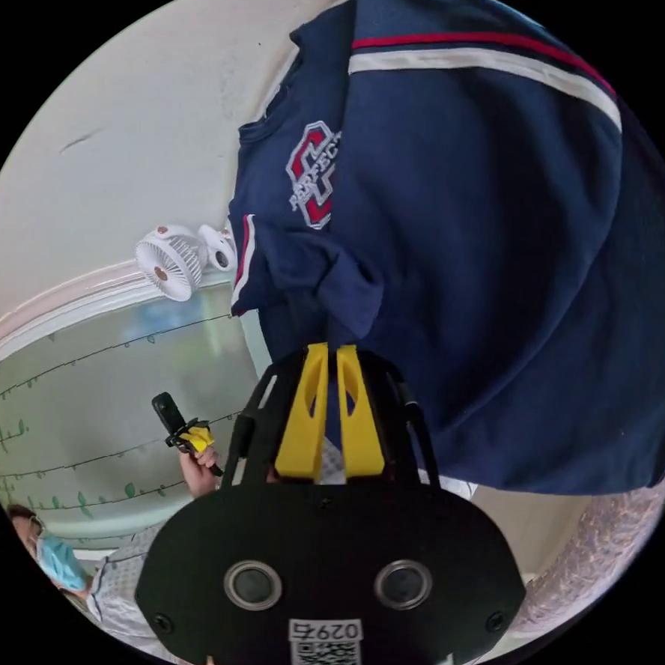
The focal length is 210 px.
Question: Can you measure the surface at column 512, row 350 to the surface at column 462, row 341?
Answer: approximately 30 millimetres

Question: What's nearer the camera in this picture, the surface at column 293, row 436 or the surface at column 462, row 341?
Answer: the surface at column 293, row 436

Question: Camera distance of the surface at column 180, row 307?
Answer: approximately 523 millimetres

Question: How much distance lies between the surface at column 320, row 360 and the surface at column 273, row 314, point to point?
Answer: approximately 225 millimetres

Question: Ranking the surface at column 213, row 281 and the surface at column 320, row 360 by distance from the camera, which comes out farther?
Answer: the surface at column 213, row 281

Question: The surface at column 512, row 350 is how far from the camera?
Answer: approximately 85 millimetres

Question: Is the camera more than 500 millimetres away from the surface at column 273, row 314? Write 1 for yes and 0 for no.
Answer: 0

Question: Give me the direct distance from the surface at column 180, row 307 to the surface at column 213, row 281.
Answer: approximately 126 millimetres

